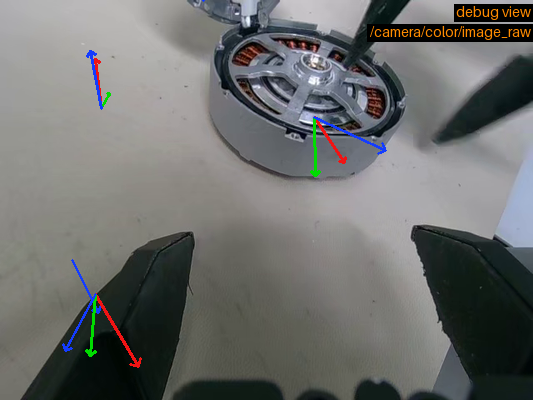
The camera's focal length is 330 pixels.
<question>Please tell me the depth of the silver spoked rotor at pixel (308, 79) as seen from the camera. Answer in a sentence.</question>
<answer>The camera is 15.2 cm from the silver spoked rotor at pixel (308, 79).</answer>
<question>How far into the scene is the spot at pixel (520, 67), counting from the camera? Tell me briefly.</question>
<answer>Roughly 13.9 cm.</answer>
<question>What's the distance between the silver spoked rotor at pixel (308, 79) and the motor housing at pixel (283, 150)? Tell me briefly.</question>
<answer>Straight line: 3.9 cm.</answer>
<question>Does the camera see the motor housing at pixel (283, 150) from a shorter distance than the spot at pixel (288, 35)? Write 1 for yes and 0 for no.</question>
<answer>1</answer>
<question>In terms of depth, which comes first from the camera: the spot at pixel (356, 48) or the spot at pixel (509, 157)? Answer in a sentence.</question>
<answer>Pretty sure it's the spot at pixel (356, 48).</answer>
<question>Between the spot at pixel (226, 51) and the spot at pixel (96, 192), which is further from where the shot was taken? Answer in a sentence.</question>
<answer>The spot at pixel (226, 51) is farther.</answer>
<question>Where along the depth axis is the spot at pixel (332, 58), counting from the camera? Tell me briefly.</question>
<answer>About 16.6 cm.</answer>
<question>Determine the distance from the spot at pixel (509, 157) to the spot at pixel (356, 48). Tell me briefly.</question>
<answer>Somewhere around 12.6 cm.</answer>
